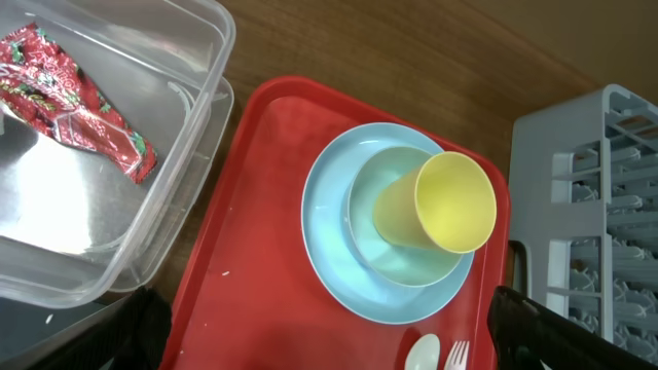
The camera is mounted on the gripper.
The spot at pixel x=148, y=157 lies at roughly 10 in from the camera.
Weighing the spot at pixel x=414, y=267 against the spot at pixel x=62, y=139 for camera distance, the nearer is the spot at pixel x=62, y=139.
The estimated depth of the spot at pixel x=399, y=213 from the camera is 10 in.
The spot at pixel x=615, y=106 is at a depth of 14 in.
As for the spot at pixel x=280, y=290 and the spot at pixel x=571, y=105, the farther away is the spot at pixel x=571, y=105.
